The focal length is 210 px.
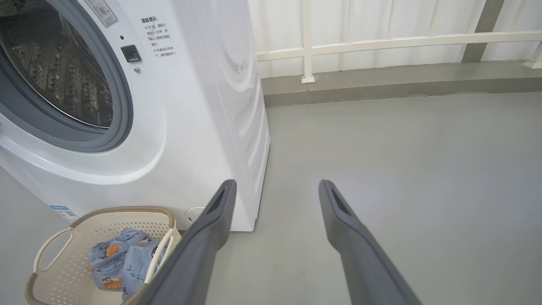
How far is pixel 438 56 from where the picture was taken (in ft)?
3.426

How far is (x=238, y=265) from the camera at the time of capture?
0.469 metres

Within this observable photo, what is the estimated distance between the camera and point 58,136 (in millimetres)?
406

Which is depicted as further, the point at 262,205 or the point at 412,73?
the point at 412,73

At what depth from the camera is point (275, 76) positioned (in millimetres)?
1142

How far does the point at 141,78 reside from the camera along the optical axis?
303 mm

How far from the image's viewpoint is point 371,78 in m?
1.021

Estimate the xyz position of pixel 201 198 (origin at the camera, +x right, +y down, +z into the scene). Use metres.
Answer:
(-0.148, 0.100, 0.444)

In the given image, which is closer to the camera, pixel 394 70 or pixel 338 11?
pixel 338 11

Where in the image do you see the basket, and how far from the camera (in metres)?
[59, 262], 0.424 metres

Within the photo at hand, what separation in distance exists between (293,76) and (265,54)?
0.686 feet

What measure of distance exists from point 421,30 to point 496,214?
82.1 cm

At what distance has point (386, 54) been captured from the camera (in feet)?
3.521

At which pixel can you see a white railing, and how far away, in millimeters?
(381, 42), 928 millimeters

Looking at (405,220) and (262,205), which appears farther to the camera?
(262,205)

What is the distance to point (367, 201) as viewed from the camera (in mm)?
550

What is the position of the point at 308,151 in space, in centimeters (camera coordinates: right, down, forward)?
(13.5, 0.0, 75.6)

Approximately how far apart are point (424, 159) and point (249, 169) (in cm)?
54.2

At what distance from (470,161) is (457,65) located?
28.03 inches
